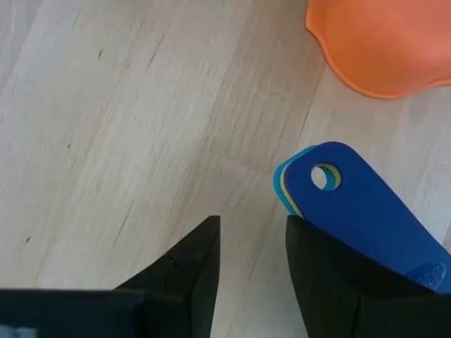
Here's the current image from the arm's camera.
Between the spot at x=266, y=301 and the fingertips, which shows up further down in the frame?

the spot at x=266, y=301

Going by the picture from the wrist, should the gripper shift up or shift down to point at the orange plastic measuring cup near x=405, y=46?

up

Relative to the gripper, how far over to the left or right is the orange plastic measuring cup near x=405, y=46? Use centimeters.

7 cm to the right

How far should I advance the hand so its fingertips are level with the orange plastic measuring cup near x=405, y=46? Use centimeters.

about 4 cm

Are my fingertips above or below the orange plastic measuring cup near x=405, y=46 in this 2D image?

below

